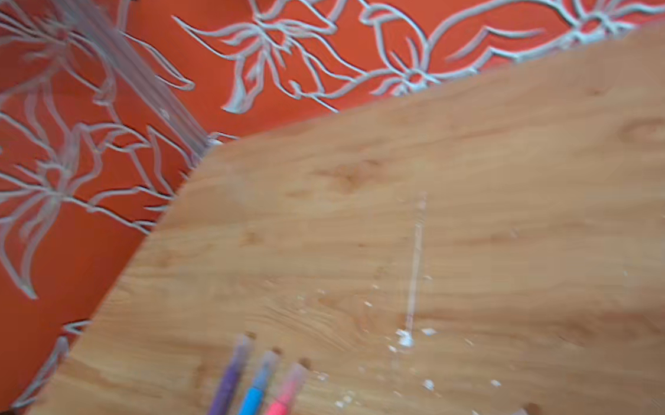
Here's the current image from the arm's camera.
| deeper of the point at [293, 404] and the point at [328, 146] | The point at [328, 146]. |
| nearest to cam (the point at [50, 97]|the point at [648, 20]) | The point at [648, 20]. |
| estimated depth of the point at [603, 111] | 0.38 meters. |
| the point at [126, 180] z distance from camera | 0.78 meters. |
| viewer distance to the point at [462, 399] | 0.27 meters. |
